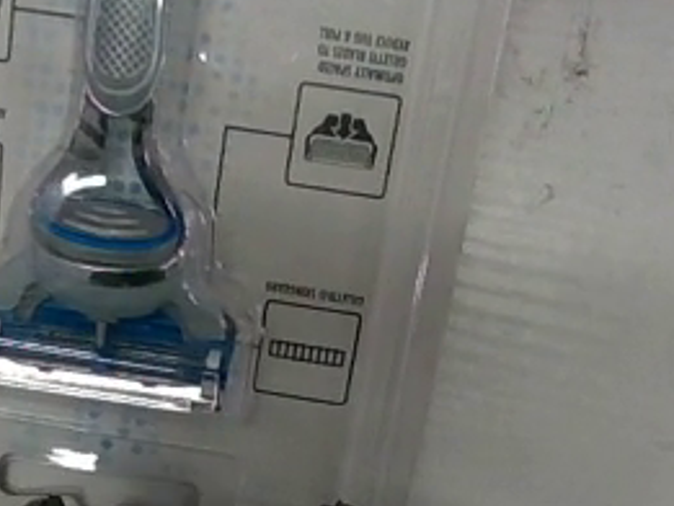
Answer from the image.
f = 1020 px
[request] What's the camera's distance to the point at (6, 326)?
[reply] roughly 16.2 cm
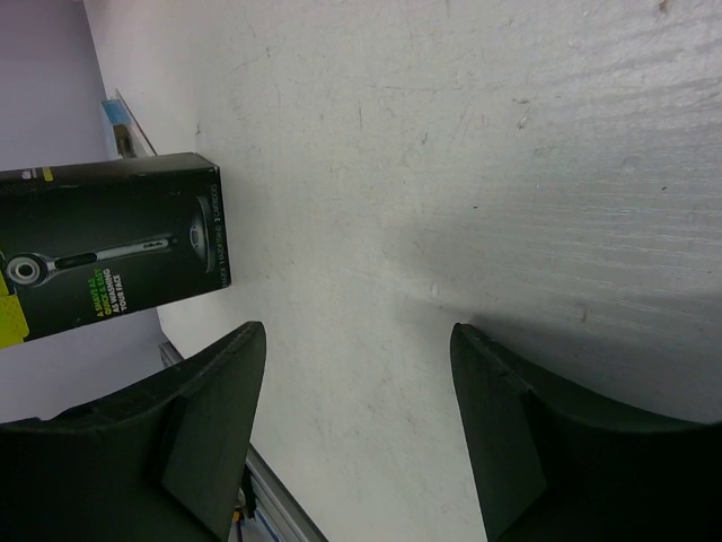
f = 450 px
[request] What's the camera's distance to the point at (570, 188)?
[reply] roughly 10.7 cm
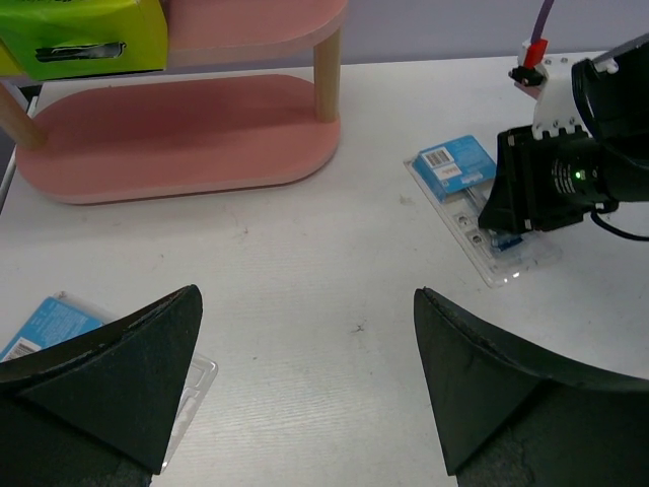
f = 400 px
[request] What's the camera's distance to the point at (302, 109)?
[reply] roughly 51.7 cm
